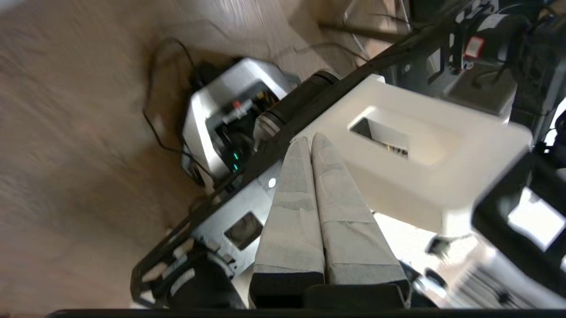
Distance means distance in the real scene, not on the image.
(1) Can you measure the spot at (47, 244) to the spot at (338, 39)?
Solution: About 153.9 centimeters.
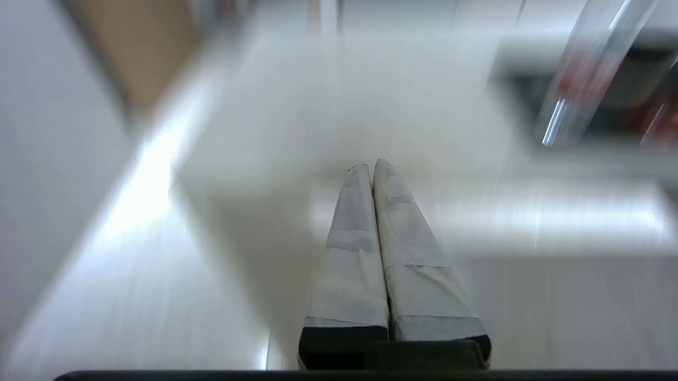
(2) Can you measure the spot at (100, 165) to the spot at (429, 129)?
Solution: About 162.7 centimeters.
